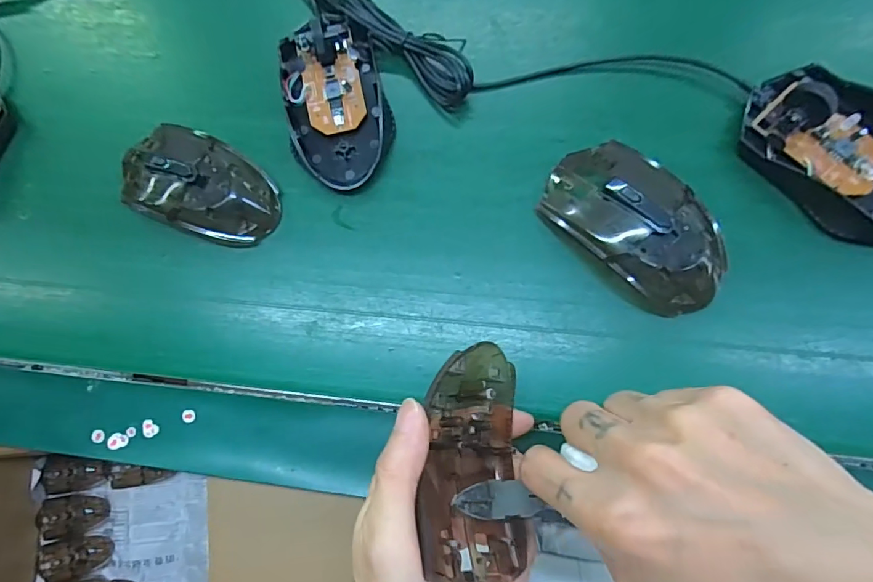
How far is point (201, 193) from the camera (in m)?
0.282
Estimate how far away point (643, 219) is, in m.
0.244
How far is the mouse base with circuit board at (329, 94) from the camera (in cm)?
29.2
